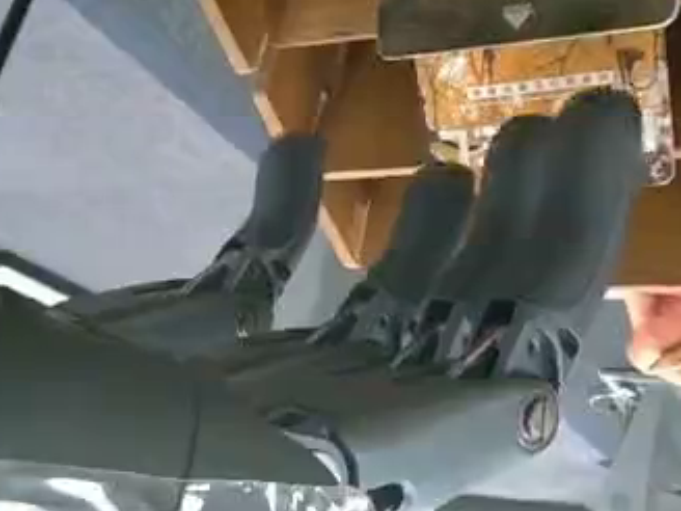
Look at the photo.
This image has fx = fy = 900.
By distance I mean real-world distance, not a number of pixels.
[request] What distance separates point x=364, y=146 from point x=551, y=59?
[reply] approx. 2.2 in
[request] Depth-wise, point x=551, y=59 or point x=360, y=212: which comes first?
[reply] point x=551, y=59
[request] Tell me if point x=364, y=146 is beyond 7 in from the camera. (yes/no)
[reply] yes
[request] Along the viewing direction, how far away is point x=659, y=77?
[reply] approx. 7.1 in
